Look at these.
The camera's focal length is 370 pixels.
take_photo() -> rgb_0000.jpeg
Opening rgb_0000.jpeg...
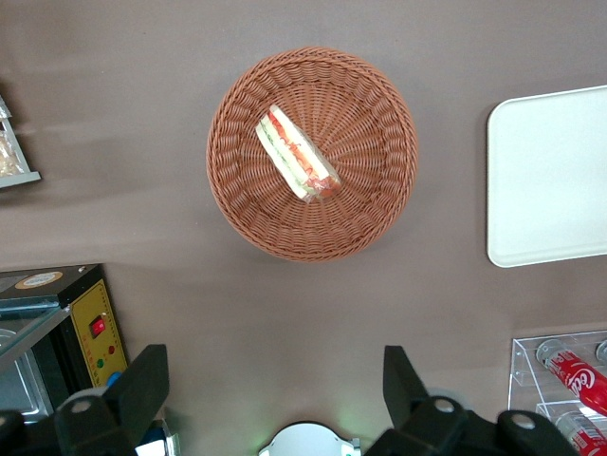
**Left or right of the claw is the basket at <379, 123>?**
Right.

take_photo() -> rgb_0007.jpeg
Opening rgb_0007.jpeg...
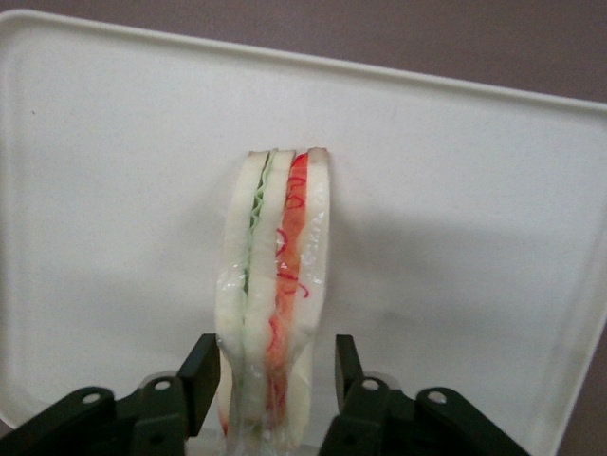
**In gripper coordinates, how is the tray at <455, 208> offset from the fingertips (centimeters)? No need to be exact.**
Right 10 centimeters, up 6 centimeters and forward 6 centimeters.

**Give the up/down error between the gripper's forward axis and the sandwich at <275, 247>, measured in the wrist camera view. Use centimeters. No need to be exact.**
Up 5 centimeters.

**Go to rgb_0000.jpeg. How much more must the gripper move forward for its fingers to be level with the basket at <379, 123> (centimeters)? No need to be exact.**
40 centimeters.

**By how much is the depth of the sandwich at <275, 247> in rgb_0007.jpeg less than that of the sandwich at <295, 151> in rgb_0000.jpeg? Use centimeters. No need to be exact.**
31 centimeters.

